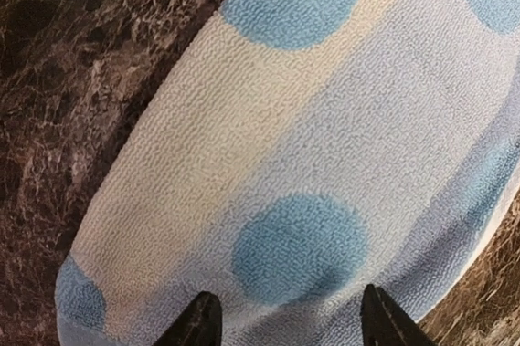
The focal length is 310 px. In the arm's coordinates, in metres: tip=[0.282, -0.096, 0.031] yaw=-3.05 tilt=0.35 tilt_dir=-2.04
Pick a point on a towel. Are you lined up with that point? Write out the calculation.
Towel: pixel (338, 140)
Where the gripper would land: (286, 290)
Gap right in the picture ≈ 0.018 m
Gap up in the picture ≈ 0.052 m
Picture right, in the arm's axes = (cos(yaw), sin(yaw)) = (cos(-3.05), sin(-3.05)) = (-0.996, -0.091)
Picture up, in the arm's axes = (-sin(yaw), cos(yaw)) = (0.091, -0.996)
Move = gap right · picture right + gap up · picture up = 0.018 · (-0.996, -0.091) + 0.052 · (0.091, -0.996) = (-0.013, -0.053) m
New position = tip + move = (0.282, -0.096) + (-0.013, -0.053) = (0.269, -0.149) m
Length of the move = √((-0.013)² + (-0.053)²) = 0.055 m
Lined up (within 0.02 m)? 0.055 ≥ 0.02, so no
